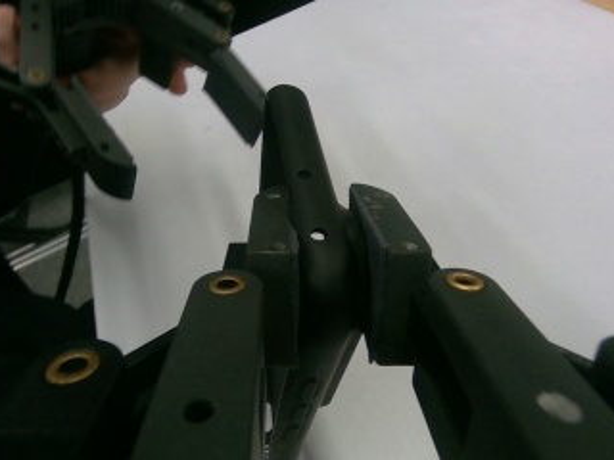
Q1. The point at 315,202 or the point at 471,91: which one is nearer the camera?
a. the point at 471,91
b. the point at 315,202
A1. b. the point at 315,202

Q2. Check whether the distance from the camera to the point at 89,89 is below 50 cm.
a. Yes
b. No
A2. a. Yes

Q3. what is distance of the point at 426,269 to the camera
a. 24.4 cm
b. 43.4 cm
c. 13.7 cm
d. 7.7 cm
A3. d. 7.7 cm

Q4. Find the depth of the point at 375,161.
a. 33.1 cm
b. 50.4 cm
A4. a. 33.1 cm

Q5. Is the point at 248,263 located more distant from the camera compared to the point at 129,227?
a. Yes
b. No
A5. b. No

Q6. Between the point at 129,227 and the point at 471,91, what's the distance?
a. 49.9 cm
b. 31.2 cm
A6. b. 31.2 cm

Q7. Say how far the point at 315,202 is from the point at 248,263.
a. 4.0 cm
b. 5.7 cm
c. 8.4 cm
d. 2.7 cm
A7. d. 2.7 cm

